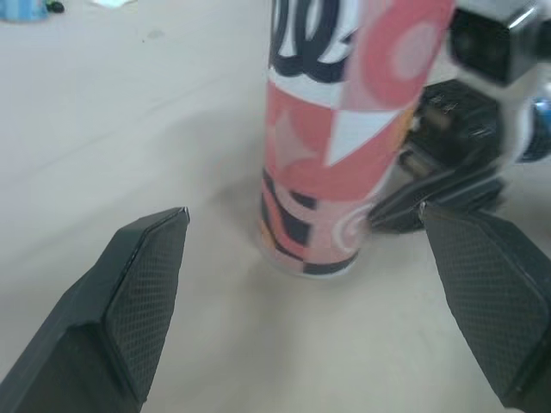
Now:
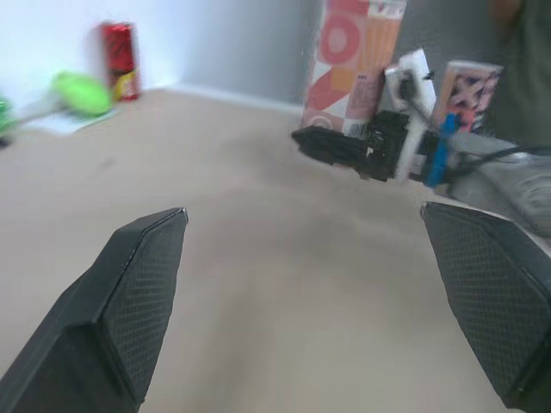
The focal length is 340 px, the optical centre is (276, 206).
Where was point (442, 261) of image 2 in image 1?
on the gripper
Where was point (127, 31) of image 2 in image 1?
out of view
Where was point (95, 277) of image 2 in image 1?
on the gripper
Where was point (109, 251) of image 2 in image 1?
on the gripper
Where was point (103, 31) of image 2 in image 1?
out of view
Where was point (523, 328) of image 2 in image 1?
on the gripper
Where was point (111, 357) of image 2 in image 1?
on the gripper
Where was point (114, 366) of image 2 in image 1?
on the gripper
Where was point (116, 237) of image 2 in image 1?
on the gripper
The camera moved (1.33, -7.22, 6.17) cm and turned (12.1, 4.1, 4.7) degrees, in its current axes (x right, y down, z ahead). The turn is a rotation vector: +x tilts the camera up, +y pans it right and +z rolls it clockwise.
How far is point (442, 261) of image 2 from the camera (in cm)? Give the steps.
In image 1: it moves with the camera, so can't triangulate
Depth by eye ~ 9.1 cm
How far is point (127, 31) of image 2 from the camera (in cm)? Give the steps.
In image 1: out of view, so can't triangulate
Depth by eye ~ 62.5 cm
